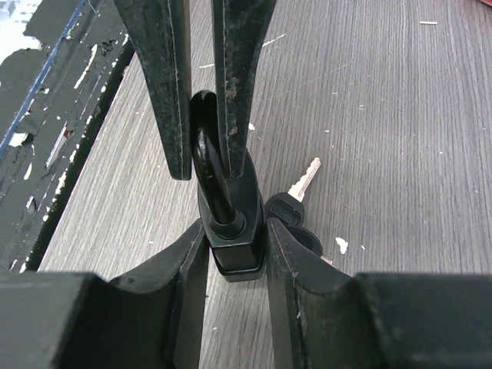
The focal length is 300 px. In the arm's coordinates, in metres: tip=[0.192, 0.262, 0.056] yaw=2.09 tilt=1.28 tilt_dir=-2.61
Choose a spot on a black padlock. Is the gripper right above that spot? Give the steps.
Black padlock: at (229, 203)
Going straight down, the gripper lands at: (237, 224)
Error right in the image ≈ -0.001 m
Error up in the image ≈ -0.008 m, after correcting for the viewing angle (in raw pixels, the point is above the landing spot)
Image right, in the arm's axes = (cos(yaw), sin(yaw)) = (cos(2.09), sin(2.09)) = (-0.496, 0.868)
Image up, in the arm's axes = (-sin(yaw), cos(yaw)) = (-0.868, -0.496)
Move = error right · image right + error up · image up = -0.001 · (-0.496, 0.868) + (-0.008) · (-0.868, -0.496) = (0.007, 0.003) m
Goal = tip + move = (0.192, 0.262) + (0.007, 0.003) = (0.199, 0.265) m
Length of the move = √(0.007² + 0.003²) = 0.008 m
Lined up (within 0.02 m)? 0.008 < 0.02, so yes
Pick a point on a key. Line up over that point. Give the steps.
Key: at (284, 207)
Going straight down, the gripper lands at: (237, 224)
Error right in the image ≈ 0.028 m
Error up in the image ≈ 0.023 m
Image right, in the arm's axes = (cos(yaw), sin(yaw)) = (cos(2.09), sin(2.09)) = (-0.496, 0.868)
Image up, in the arm's axes = (-sin(yaw), cos(yaw)) = (-0.868, -0.496)
Move = error right · image right + error up · image up = 0.028 · (-0.496, 0.868) + 0.023 · (-0.868, -0.496) = (-0.034, 0.013) m
Goal = tip + move = (0.192, 0.262) + (-0.034, 0.013) = (0.158, 0.275) m
Length of the move = √((-0.034)² + 0.013²) = 0.036 m
Already lined up (within 0.02 m)? 0.036 ≥ 0.02, so no
